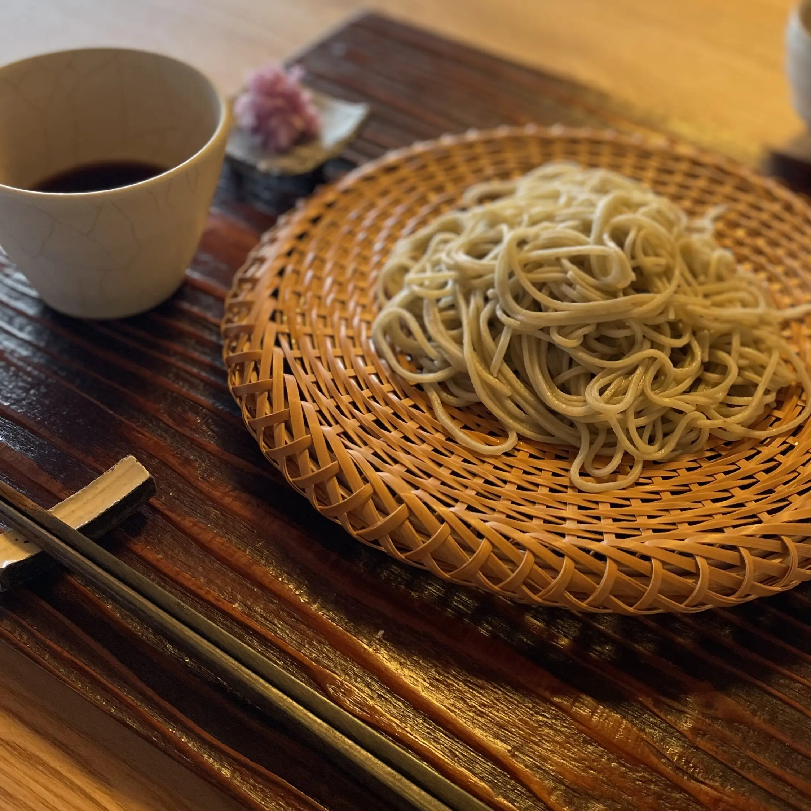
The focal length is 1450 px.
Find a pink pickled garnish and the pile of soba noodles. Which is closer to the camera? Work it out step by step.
Pink pickled garnish: pixel (276, 109), depth ≈ 54.5 cm
Pile of soba noodles: pixel (586, 325), depth ≈ 46.1 cm
Comparison: 46.1 < 54.5
Closer to the camera: pile of soba noodles
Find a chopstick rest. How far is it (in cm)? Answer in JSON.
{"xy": [76, 514], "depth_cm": 41.3}
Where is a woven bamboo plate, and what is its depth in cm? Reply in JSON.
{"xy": [532, 488], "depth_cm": 42.8}
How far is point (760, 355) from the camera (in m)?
0.466
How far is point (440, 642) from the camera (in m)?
0.397
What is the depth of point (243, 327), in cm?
46.0
